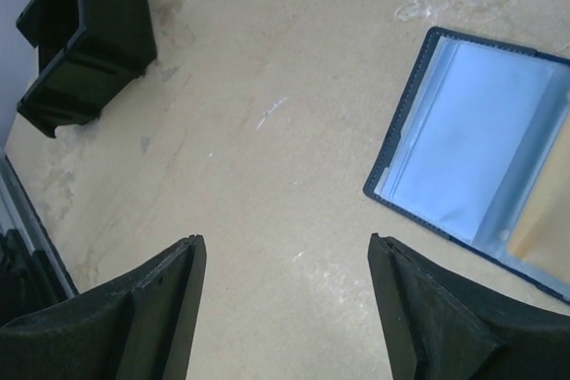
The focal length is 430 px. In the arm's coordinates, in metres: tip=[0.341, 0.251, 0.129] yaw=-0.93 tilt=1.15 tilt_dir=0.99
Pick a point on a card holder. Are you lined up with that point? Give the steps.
Card holder: at (539, 162)
Going straight down, the gripper lands at: (419, 231)
Gap right in the picture: about 0.064 m
Gap up in the picture: about 0.031 m
Picture right, in the arm's axes = (cos(yaw), sin(yaw)) = (cos(-0.93), sin(-0.93)) = (0.598, -0.802)
Picture up, in the arm's axes = (-sin(yaw), cos(yaw)) = (0.802, 0.598)
Move = gap right * picture right + gap up * picture up = 0.064 * (0.598, -0.802) + 0.031 * (0.802, 0.598) = (0.063, -0.033) m
Target = tip + move = (0.341, 0.251) + (0.063, -0.033) = (0.404, 0.218) m
Distance to move = sqrt(0.063^2 + (-0.033)^2) = 0.071 m
Lined up (within 0.02 m)? 0.071 >= 0.02, so no
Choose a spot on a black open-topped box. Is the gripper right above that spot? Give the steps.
Black open-topped box: at (84, 22)
Going straight down, the gripper lands at: (419, 231)
Gap right in the picture: about -0.252 m
Gap up in the picture: about 0.179 m
Picture right, in the arm's axes = (cos(yaw), sin(yaw)) = (cos(-0.93), sin(-0.93)) = (0.598, -0.802)
Picture up, in the arm's axes = (-sin(yaw), cos(yaw)) = (0.802, 0.598)
Move = gap right * picture right + gap up * picture up = -0.252 * (0.598, -0.802) + 0.179 * (0.802, 0.598) = (-0.007, 0.309) m
Target = tip + move = (0.341, 0.251) + (-0.007, 0.309) = (0.334, 0.560) m
Distance to move = sqrt((-0.007)^2 + 0.309^2) = 0.309 m
Lined up (within 0.02 m)? 0.309 >= 0.02, so no
